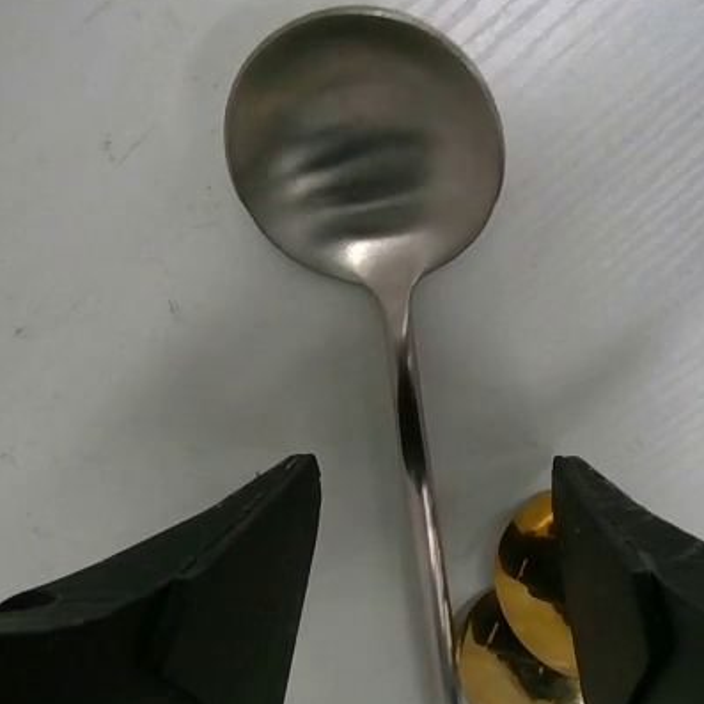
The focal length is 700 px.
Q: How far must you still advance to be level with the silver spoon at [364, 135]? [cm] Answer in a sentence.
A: Measured along the approach axis, the fingertips are short of the silver spoon at [364, 135] by 3.1 centimetres.
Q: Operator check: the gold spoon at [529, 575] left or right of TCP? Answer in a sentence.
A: With the gripper as reference, the gold spoon at [529, 575] sits to the right.
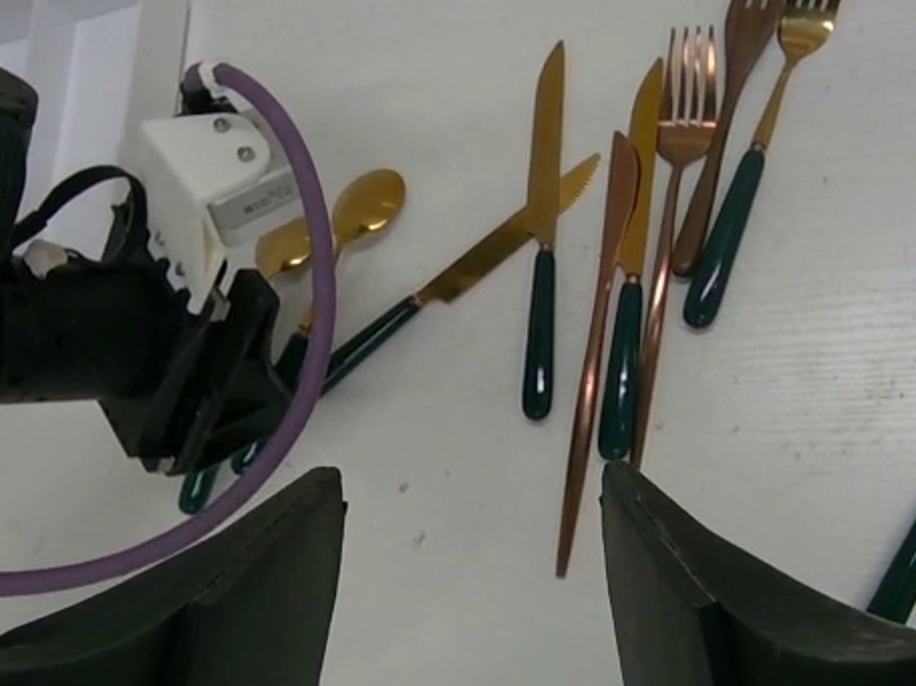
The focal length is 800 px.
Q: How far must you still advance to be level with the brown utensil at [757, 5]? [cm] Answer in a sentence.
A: Measured along the approach axis, the fingertips are short of the brown utensil at [757, 5] by 29.0 centimetres.
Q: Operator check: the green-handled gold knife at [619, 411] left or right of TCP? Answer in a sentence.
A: With the gripper as reference, the green-handled gold knife at [619, 411] sits to the right.
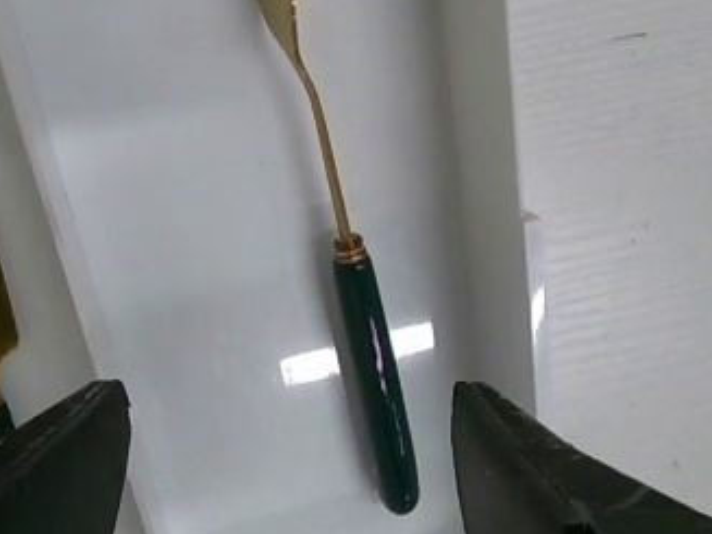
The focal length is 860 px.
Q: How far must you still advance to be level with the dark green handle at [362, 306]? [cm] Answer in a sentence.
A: Measured along the approach axis, the fingertips are short of the dark green handle at [362, 306] by 5.9 centimetres.
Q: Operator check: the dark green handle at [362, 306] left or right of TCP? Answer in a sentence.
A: With the gripper as reference, the dark green handle at [362, 306] sits to the right.
